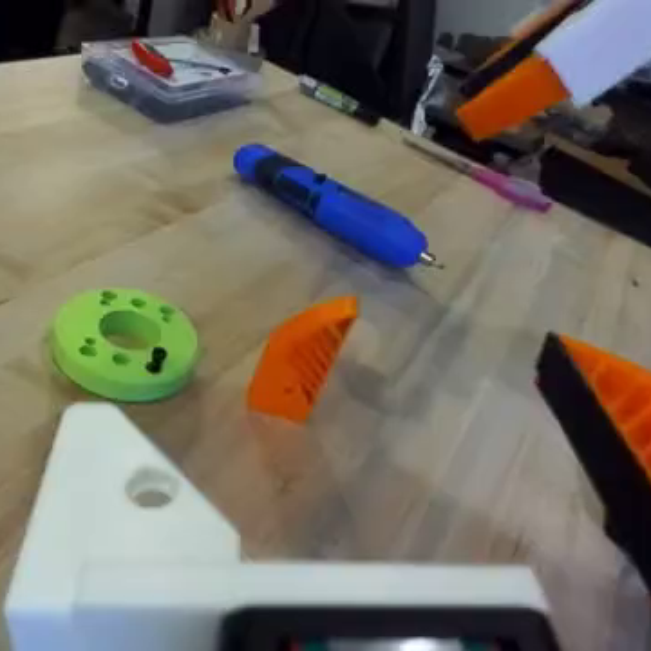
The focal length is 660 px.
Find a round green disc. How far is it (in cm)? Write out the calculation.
Location: (118, 331)
Opposite edges: (55, 318), (192, 370)
Span in pixels = √((192 - 55)² + (370 - 318)²) = 147 px
Actual span ≈ 8.7 cm
Distance from the camera = focal length · actual span / span in pixels = 660 · 8.7 / 147 = 39.1 cm
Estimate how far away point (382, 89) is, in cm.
168.6
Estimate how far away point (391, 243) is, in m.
0.581
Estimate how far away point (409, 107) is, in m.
1.677
